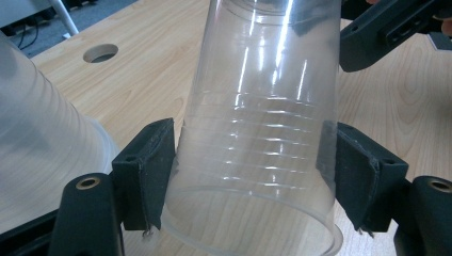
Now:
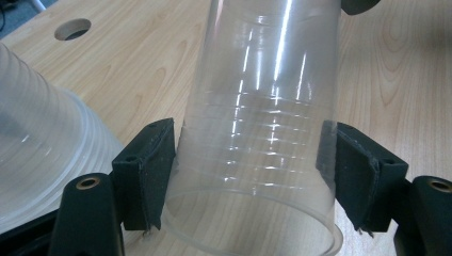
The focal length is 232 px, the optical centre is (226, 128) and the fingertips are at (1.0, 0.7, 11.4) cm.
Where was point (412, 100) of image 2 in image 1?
[428, 156]
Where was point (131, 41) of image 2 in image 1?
[154, 69]
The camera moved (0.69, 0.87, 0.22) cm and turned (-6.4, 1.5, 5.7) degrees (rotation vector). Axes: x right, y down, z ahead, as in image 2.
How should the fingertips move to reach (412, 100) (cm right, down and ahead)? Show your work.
In image 1: (428, 156)
Lens distortion: small
Without the rotation = (428, 156) rotated by (6.4, -1.5, -5.7) degrees = (418, 110)
Disparity in y = 110 − 100 = 10 px
Pixels from centre = 110 − 128 = -18 px
Depth = (focal length × move down − pixels from centre × move ahead) / disparity = (232 × 0.87 − (-18) × 0.22) / 10 = (201.84 − (-3.96)) / 10 = 205.8 / 10 = 20.6 cm
Right of the camera ≈ 16.7 cm
Down from the camera ≈ -2.5 cm
Offset = (right, down, depth) − fingertips = (16.7, -2.5, 20.6) − (1.0, 0.7, 11.4) = (15.7, -3.2, 9.2) cm
Between the fingers? no
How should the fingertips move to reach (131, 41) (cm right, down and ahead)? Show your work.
In image 1: (154, 69)
Lens distortion: small
Without the rotation = (154, 69) rotated by (6.4, -1.5, -5.7) degrees = (138, 48)
Disparity in x = 138 − 131 = 7 px, too small to triangulate
Estimated depth ≈ 29.1 cm
Right of the camera = (x − centre x) × depth / focal length = (131 − 226) × 29.1 / 232 = -11.9 cm
Down from the camera = (y − centre y) × depth / focal length = (41 − 128) × 29.1 / 232 = -10.9 cm
Offset = (right, down, depth) − fingertips = (-11.9, -10.9, 29.1) − (1.0, 0.7, 11.4) = (-12.9, -11.6, 17.7) cm
Between the fingers? no
